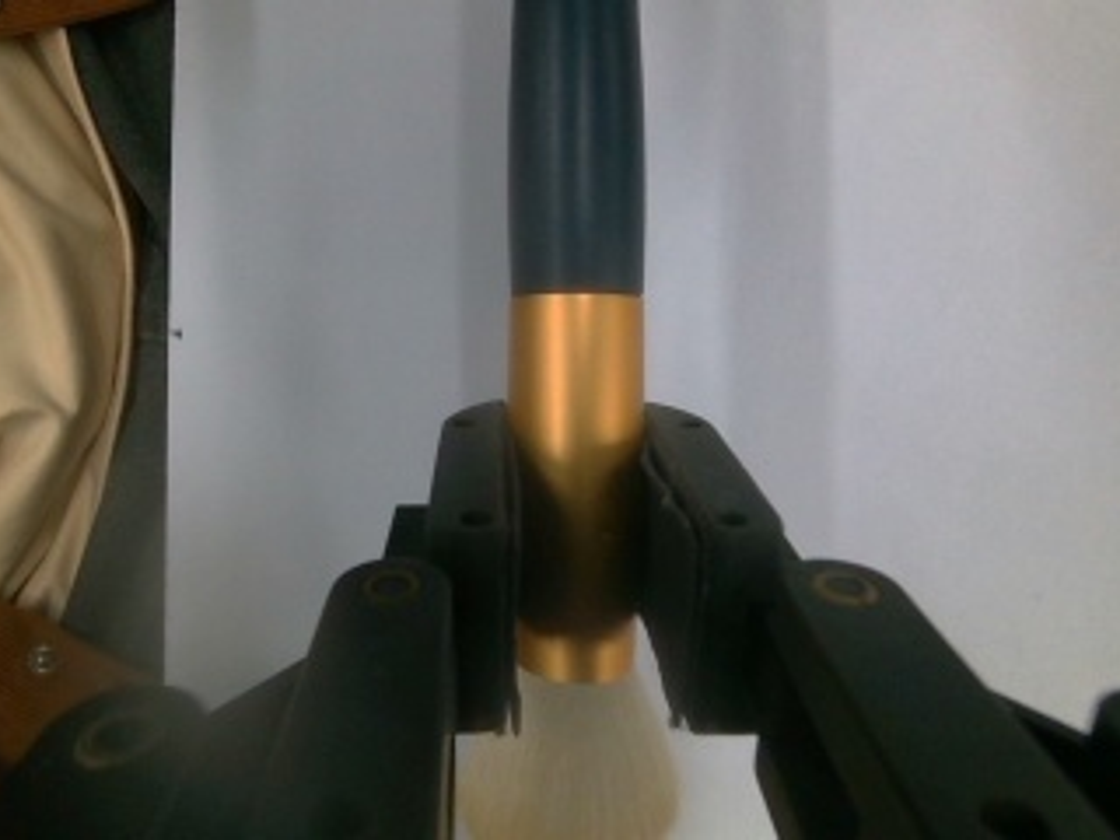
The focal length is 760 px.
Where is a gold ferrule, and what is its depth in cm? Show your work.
Location: (572, 327)
Endpoints: (575, 295), (575, 680)
Apparent size = 680 − 295 = 385 px
Real size ≈ 4.4 cm
Depth = focal length × real size ÷ apparent size = 760 × 4.4 ÷ 385 = 8.7 cm
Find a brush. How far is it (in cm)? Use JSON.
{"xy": [582, 428], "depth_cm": 8.3}
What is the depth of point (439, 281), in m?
0.161
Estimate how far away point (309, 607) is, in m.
0.167
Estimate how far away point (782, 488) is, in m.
0.153
